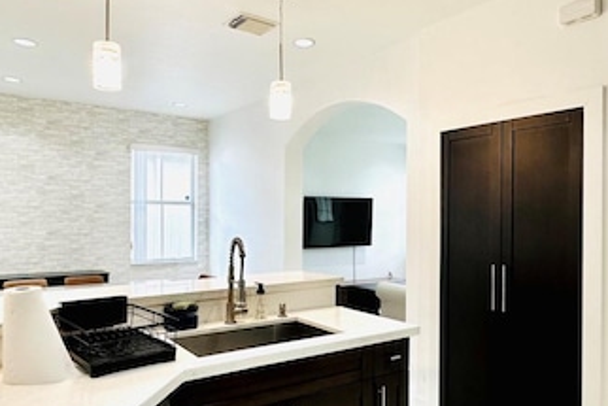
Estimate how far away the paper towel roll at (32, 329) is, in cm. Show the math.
Opposite edges: (37, 285), (37, 385)
Physical size ≈ 32.4 cm
Size in the image = 385 − 285 = 100 px
Focal length ≈ 470 px
Distance = focal length × physical size / size in the image = 470 × 32.4 / 100 = 152.3 cm
